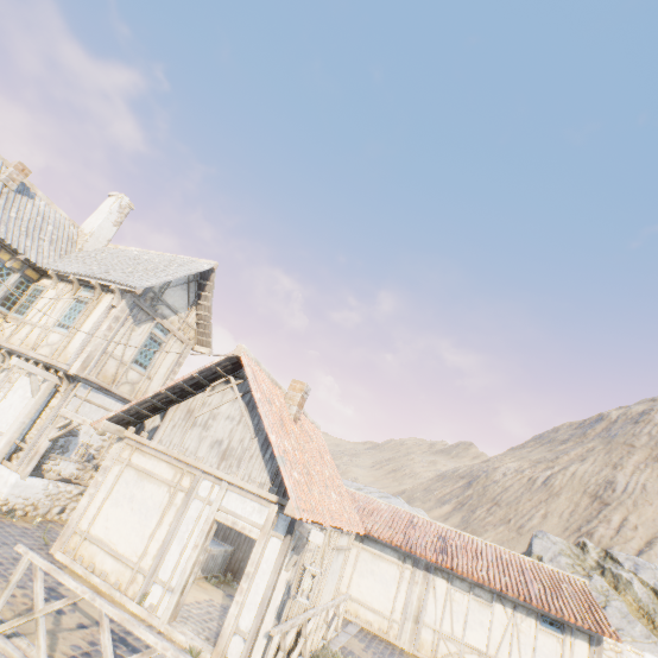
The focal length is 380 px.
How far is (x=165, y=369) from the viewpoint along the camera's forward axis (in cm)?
1500

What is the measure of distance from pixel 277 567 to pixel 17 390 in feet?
34.9

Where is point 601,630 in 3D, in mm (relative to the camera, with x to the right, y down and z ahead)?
(8698, 9606, 12702)

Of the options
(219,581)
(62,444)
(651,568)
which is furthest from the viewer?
(651,568)

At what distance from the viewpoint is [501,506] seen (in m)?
55.0

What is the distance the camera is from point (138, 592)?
27.8ft

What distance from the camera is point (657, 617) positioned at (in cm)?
1883

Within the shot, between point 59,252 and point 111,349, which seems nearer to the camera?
point 111,349

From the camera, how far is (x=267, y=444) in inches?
364

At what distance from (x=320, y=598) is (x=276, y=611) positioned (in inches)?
137

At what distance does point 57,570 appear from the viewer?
5609mm

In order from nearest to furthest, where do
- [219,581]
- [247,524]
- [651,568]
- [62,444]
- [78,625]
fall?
1. [78,625]
2. [247,524]
3. [62,444]
4. [219,581]
5. [651,568]

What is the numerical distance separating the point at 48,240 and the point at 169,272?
5.52 m

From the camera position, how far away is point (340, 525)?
10.6m

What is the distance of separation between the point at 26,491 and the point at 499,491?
6350 centimetres

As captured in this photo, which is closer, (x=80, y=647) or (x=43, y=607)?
(x=43, y=607)

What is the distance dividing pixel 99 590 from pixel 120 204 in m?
15.7

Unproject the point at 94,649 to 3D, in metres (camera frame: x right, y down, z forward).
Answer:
(-3.90, 5.29, 6.44)

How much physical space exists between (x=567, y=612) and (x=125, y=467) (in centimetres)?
1487

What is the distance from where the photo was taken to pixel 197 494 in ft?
30.1

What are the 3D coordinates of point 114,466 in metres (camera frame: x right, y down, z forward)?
(-5.69, 3.61, 10.11)

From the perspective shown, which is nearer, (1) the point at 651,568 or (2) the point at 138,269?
(2) the point at 138,269

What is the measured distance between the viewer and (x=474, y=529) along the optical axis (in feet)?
168
